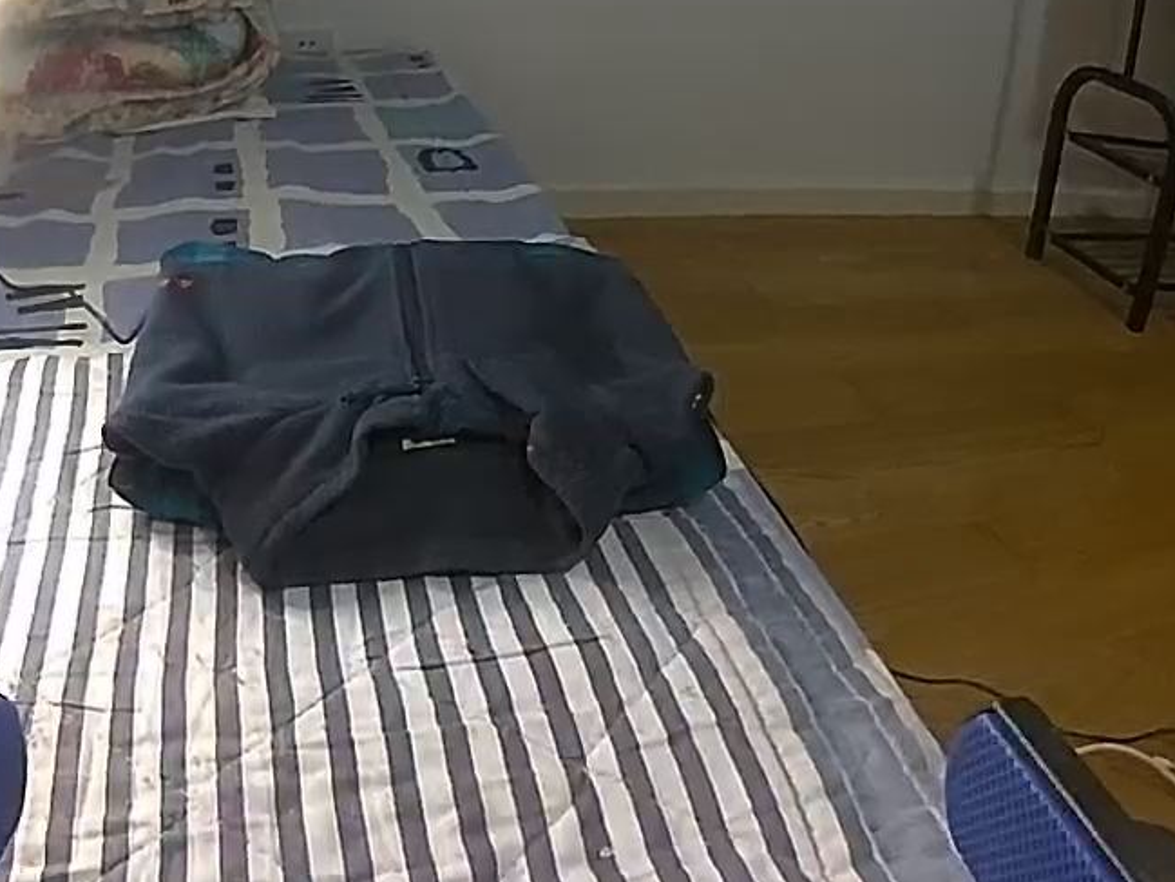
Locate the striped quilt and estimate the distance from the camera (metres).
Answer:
(290, 830), 0.371 m
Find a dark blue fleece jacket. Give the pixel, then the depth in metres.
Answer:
(426, 422), 0.523 m
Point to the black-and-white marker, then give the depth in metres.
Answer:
Not in view
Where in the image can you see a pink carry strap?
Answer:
Not in this picture
